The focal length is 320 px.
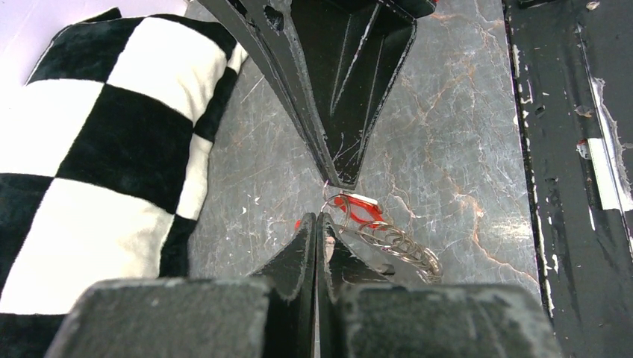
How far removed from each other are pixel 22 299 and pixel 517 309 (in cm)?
46.2

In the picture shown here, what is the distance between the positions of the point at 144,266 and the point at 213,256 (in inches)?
3.46

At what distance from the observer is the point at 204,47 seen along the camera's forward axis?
1.743 feet

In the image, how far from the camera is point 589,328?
0.248m

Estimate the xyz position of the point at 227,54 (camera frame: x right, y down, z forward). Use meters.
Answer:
(-0.168, -0.223, 0.573)

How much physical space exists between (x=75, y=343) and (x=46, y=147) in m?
0.505

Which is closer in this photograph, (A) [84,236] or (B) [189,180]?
(A) [84,236]

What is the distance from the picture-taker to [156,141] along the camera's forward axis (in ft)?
1.509

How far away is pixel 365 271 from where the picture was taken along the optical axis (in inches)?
3.26

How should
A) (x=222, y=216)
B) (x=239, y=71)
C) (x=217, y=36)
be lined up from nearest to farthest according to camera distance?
(x=222, y=216), (x=217, y=36), (x=239, y=71)

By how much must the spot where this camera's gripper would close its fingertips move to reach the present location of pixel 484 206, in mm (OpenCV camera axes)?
(164, 8, 170)

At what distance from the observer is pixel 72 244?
366 millimetres

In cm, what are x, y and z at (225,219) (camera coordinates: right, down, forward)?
(-14.3, 5.9, 47.7)

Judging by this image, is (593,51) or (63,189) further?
(63,189)

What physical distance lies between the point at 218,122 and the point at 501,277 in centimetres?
48.0

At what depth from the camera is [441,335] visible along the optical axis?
0.030 metres

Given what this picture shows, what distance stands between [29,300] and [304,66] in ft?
1.329

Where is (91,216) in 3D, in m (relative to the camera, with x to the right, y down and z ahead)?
(-0.277, 0.044, 0.385)

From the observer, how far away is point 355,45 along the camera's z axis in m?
0.133

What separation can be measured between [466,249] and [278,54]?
0.893ft

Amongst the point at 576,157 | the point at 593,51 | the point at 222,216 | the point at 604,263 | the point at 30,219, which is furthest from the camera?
the point at 222,216

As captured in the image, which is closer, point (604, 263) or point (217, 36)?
point (604, 263)

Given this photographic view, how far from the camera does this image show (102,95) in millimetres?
448

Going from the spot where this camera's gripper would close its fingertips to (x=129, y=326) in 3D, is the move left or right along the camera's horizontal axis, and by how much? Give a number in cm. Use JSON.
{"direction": "left", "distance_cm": 1.7}

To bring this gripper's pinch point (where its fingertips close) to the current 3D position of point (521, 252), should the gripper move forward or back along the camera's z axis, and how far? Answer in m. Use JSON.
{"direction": "forward", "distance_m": 0.140}

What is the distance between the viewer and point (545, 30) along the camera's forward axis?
359mm

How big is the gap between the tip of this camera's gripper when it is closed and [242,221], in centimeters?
33.2
